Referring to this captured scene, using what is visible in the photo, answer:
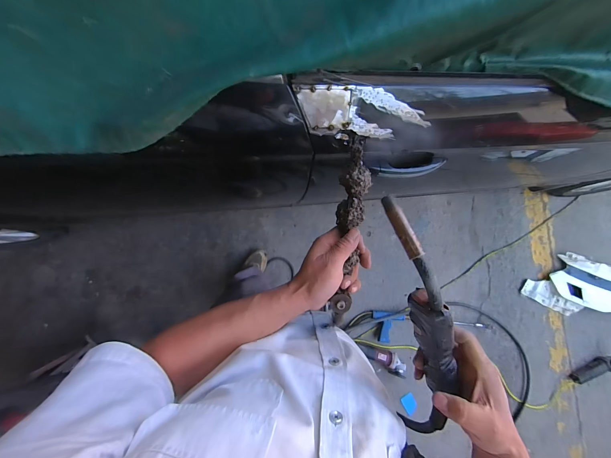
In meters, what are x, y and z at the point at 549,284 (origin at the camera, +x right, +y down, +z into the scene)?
(1.278, 0.293, 1.434)

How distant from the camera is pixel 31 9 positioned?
1.063ft

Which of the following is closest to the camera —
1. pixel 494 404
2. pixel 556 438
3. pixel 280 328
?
pixel 494 404

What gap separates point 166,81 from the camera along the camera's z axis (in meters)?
0.377

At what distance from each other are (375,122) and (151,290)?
124.2 centimetres

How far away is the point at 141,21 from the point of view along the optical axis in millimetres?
338

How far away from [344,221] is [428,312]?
0.145 meters

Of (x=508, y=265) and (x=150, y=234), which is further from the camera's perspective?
(x=508, y=265)

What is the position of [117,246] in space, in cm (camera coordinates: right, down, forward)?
(-85.2, 7.7, 124.2)

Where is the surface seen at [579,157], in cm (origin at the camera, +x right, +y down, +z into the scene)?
(116.9, -30.6, 117.0)

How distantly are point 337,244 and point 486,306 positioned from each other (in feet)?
4.851

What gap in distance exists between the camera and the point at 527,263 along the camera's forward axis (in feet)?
4.816

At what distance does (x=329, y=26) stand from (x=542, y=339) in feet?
6.048

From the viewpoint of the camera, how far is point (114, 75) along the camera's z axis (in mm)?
371

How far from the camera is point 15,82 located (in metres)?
0.375

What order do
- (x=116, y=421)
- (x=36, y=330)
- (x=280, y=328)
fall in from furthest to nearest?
1. (x=36, y=330)
2. (x=280, y=328)
3. (x=116, y=421)

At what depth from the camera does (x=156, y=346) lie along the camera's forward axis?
331mm

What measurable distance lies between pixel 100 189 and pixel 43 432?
47.83 inches

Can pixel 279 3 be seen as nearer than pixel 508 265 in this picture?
Yes

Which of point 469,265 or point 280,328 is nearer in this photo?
point 280,328

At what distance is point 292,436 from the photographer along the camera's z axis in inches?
9.06

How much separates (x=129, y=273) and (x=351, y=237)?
1273 mm

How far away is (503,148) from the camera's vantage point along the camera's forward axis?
4.759ft
